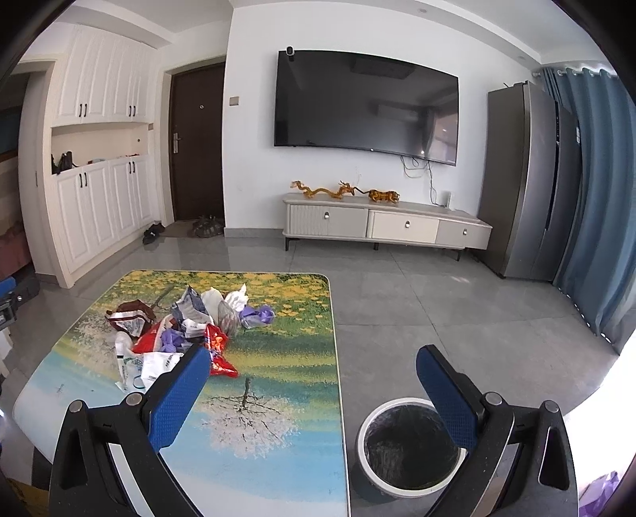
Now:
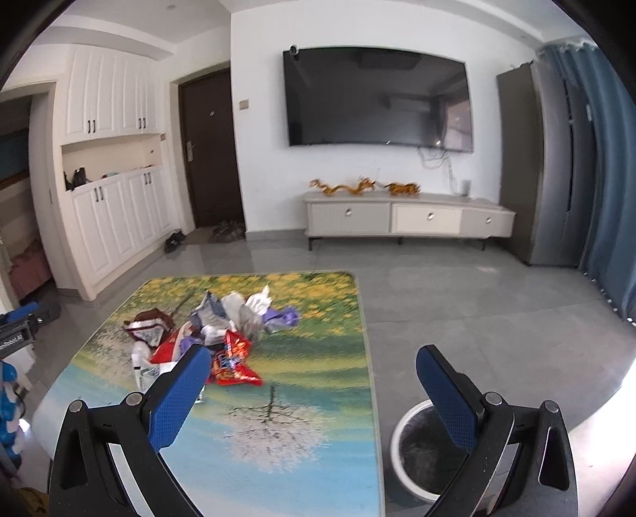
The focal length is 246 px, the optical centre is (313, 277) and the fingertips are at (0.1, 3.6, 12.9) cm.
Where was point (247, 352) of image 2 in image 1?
[224, 346]
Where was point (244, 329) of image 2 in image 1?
[222, 324]
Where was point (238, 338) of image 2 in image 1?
[216, 332]
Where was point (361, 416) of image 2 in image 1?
[329, 408]
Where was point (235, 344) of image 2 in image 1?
[213, 338]
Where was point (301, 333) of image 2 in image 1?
[275, 330]
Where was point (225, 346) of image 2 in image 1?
[205, 339]
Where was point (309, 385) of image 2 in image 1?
[282, 379]
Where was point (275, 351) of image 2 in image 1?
[250, 346]
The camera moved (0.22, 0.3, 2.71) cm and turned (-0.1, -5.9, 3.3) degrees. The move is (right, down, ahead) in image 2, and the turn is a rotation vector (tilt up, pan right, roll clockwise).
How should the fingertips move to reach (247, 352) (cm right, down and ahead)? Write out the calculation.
Same point in image 1: (224, 346)
Lens distortion: small
With the camera's turn undone = (224, 346) rotated by (0.1, 5.9, -3.3) degrees = (256, 348)
Parallax in x = 256 - 247 = 9 px, too small to triangulate
Depth by eye ~ 35.0 cm
Right of the camera ~ -10.0 cm
Down from the camera ~ 11.4 cm
Offset = (right, down, depth) - fingertips = (-10.0, 11.4, 35.0) - (0.1, 3.6, 12.9) = (-10.1, 7.8, 22.1) cm
Between the fingers? no
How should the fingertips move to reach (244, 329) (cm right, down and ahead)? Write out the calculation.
Same point in image 1: (222, 324)
Lens distortion: small
With the camera's turn undone = (222, 324) rotated by (0.1, 5.9, -3.3) degrees = (253, 326)
Parallax in x = 253 - 244 = 9 px, too small to triangulate
Depth by eye ~ 36.7 cm
Right of the camera ~ -10.8 cm
Down from the camera ~ 8.2 cm
Offset = (right, down, depth) - fingertips = (-10.8, 8.2, 36.7) - (0.1, 3.6, 12.9) = (-10.9, 4.6, 23.8) cm
Between the fingers? no
